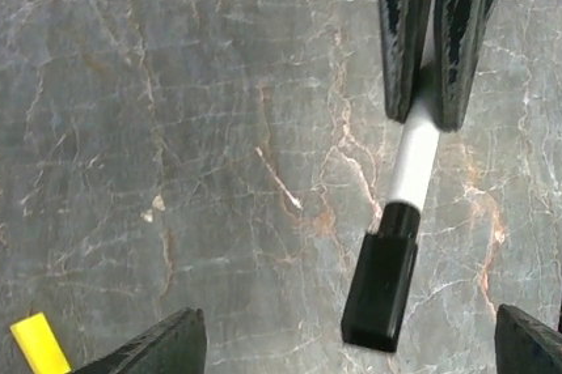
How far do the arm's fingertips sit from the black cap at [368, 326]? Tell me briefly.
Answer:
The black cap at [368, 326] is located 3.6 centimeters from the end effector's fingertips.
